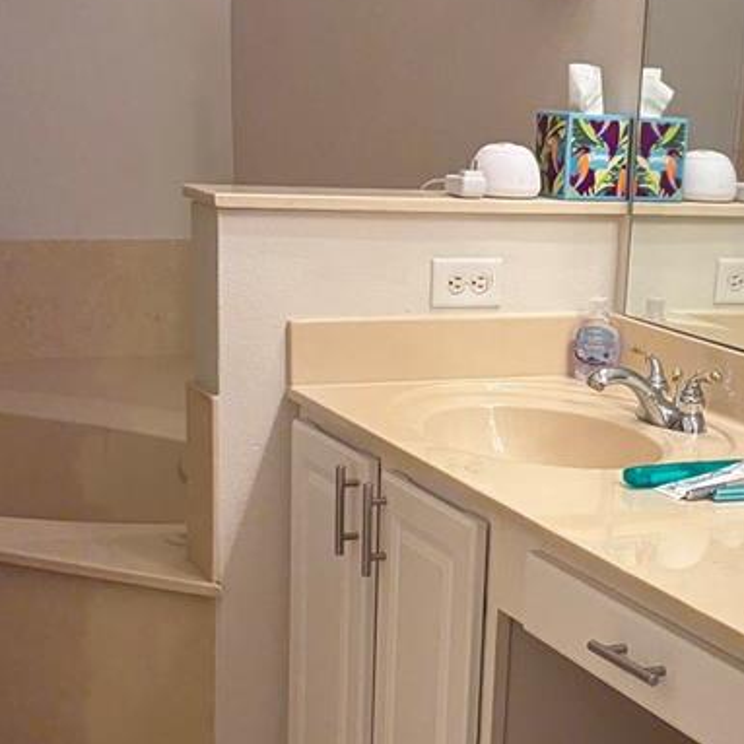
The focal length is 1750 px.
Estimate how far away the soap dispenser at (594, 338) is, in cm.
274.9
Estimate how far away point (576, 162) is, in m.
2.775
